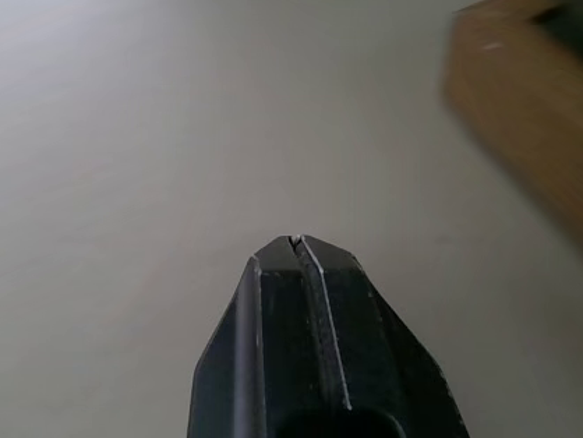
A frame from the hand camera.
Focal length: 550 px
range to the surface at (509, 9) - 132 millimeters.
range to the surface at (214, 437) - 59 millimeters.
range to the surface at (310, 398) - 59 millimeters.
range to the surface at (384, 322) - 69 millimeters.
range to the surface at (247, 301) - 72 millimeters.
range to the surface at (197, 394) - 65 millimeters.
viewer distance to the surface at (435, 409) - 62 millimeters.
estimated 3D distance, the surface at (509, 9) to the surface at (310, 398) - 111 millimeters.
